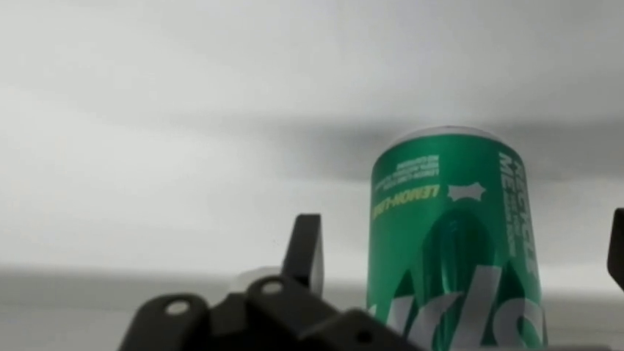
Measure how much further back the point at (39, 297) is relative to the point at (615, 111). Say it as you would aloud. Twenty-one centimetres.
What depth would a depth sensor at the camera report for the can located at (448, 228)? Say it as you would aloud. Seventeen centimetres.
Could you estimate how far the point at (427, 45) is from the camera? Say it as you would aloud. Fifteen centimetres.
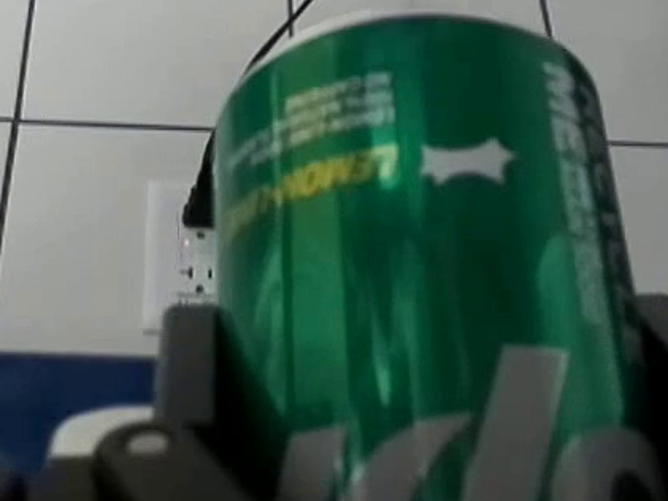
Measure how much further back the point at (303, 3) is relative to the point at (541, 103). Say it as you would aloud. Seventy-six centimetres.
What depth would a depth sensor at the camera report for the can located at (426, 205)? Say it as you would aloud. Fourteen centimetres.
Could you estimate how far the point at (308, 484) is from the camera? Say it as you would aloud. Thirteen centimetres.
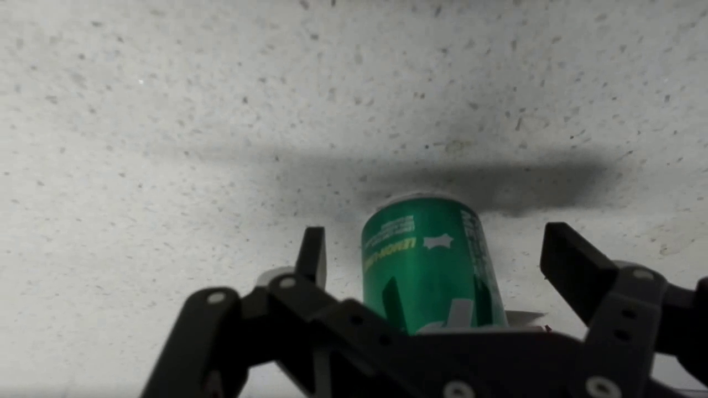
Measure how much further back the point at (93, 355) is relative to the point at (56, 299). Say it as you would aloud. Seven centimetres.
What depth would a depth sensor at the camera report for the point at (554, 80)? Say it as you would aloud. Fourteen centimetres.
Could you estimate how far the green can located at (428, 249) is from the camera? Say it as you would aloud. Sixteen centimetres.
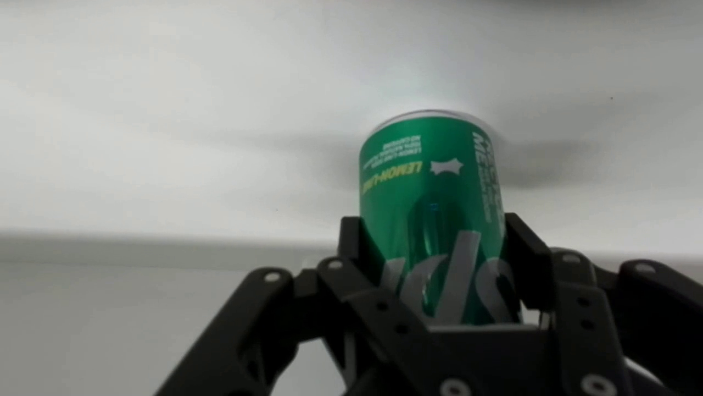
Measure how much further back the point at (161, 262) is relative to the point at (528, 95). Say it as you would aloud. Nineteen centimetres.
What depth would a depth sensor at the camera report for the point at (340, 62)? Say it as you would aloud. Fourteen centimetres.
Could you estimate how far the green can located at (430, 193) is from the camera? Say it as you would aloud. Fourteen centimetres.
